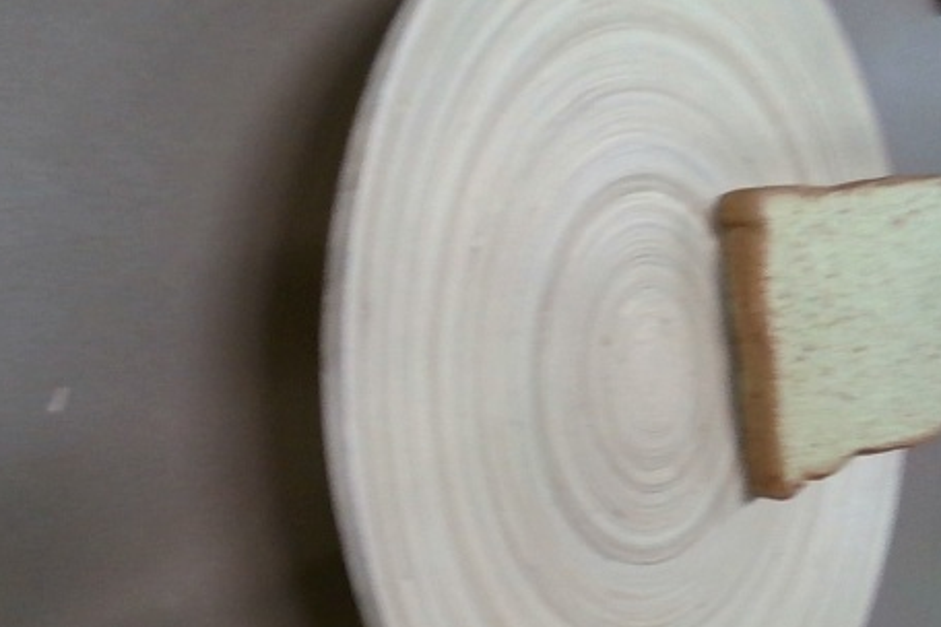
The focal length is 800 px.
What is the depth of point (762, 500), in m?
0.317
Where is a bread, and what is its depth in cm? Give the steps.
Position in the image: (859, 285)
Edge pixels: (852, 184), (881, 450)
Apparent size = sqrt((881 - 852)^2 + (450 - 184)^2) = 268 px
Actual size: about 10.5 cm
Depth = focal length * actual size / apparent size = 800 * 10.5 / 268 = 31.3 cm
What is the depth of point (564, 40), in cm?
21.7
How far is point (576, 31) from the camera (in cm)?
22.0
